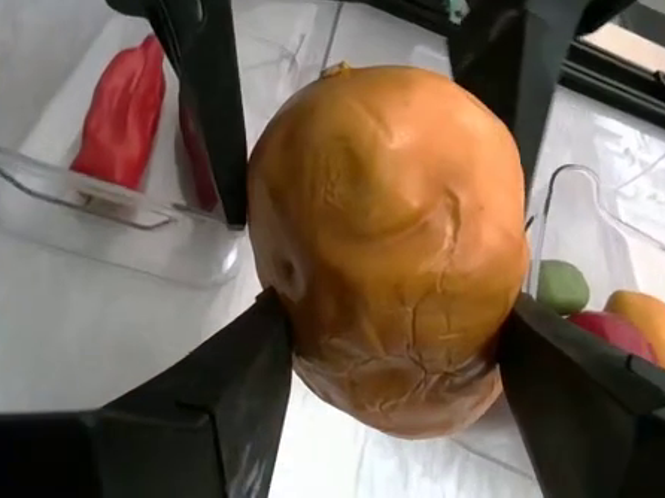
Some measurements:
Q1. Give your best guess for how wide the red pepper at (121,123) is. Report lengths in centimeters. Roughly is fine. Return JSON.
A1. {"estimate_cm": 4}

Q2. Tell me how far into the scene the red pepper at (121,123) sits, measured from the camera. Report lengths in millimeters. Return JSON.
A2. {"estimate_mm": 296}

